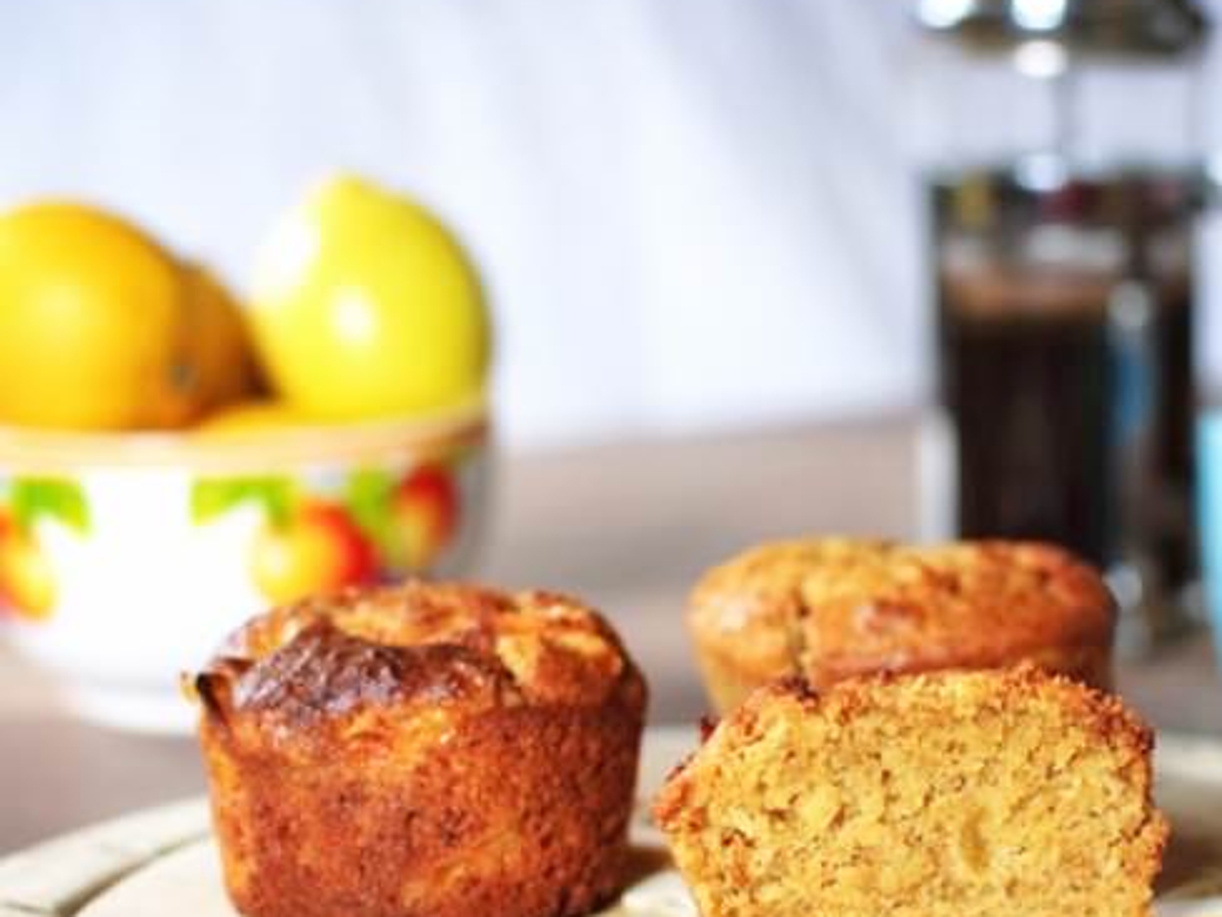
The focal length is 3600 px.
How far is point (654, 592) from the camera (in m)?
0.900
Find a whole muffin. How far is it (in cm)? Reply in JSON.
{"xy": [419, 765], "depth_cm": 61.1}
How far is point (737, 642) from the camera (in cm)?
66.9
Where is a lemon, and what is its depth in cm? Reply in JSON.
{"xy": [369, 306], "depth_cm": 80.1}
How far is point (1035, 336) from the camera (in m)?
0.833
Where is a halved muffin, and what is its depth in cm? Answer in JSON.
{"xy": [912, 845], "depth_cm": 57.9}
